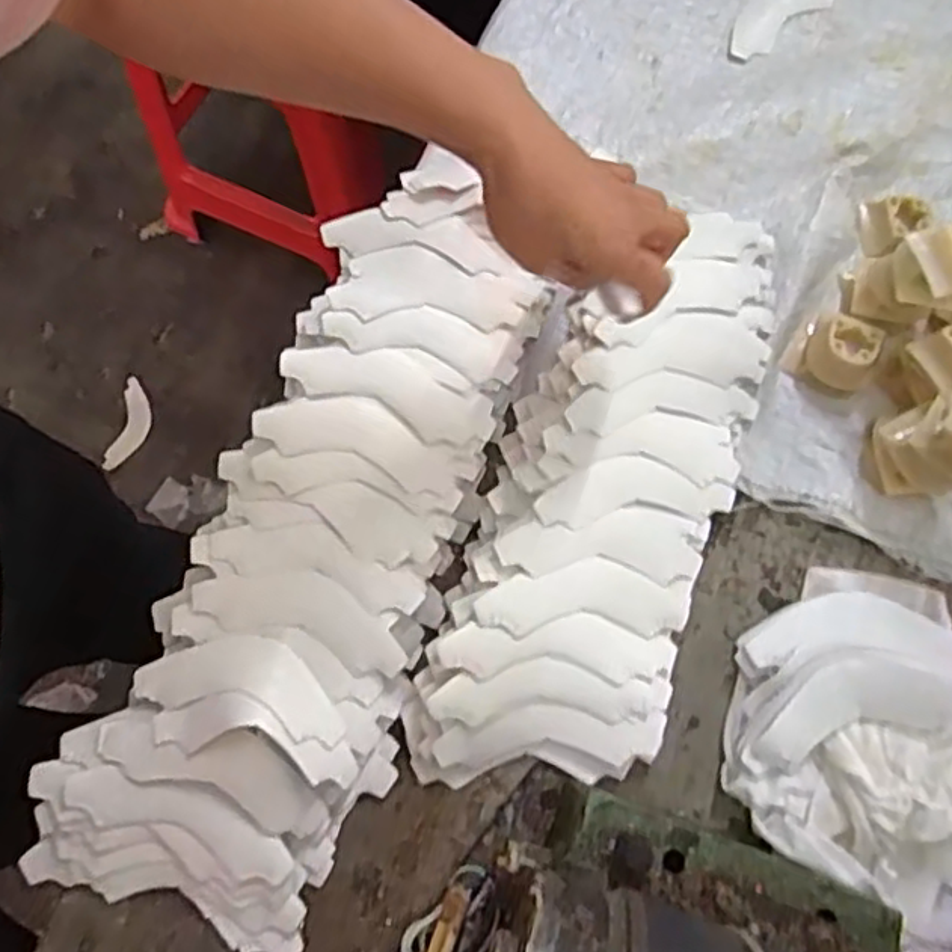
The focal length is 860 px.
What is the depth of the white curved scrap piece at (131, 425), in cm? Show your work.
Edges: (138, 378), (108, 473)
Actual span ~ 14.0 cm
Apparent span = sqrt((138 - 108)**2 + (473 - 378)**2) = 100 px
Depth = focal length * actual span / apparent span = 860 * 14.0 / 100 = 120.4 cm
